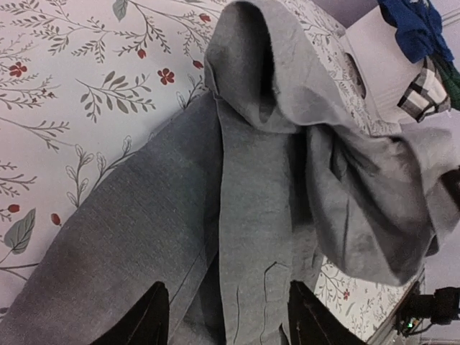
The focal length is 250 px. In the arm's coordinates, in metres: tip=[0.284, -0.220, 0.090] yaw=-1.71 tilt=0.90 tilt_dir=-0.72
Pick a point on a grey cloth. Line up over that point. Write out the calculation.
Grey cloth: pixel (264, 174)
Where the gripper would land: (163, 269)
Error right in the image ≈ 0.073 m
Error up in the image ≈ 0.073 m
Image right, in the arm's axes = (cos(yaw), sin(yaw)) = (cos(-1.71), sin(-1.71)) = (-0.139, -0.990)
Image up, in the arm's axes = (-sin(yaw), cos(yaw)) = (0.990, -0.139)
Move = error right × image right + error up × image up = 0.073 × (-0.139, -0.990) + 0.073 × (0.990, -0.139) = (0.062, -0.082) m
Target = tip + move = (0.284, -0.220) + (0.062, -0.082) = (0.346, -0.302) m
Distance to move = √(0.062² + (-0.082)²) = 0.103 m
Lined up before moving (within 0.02 m)? 0.103 ≥ 0.02, so no
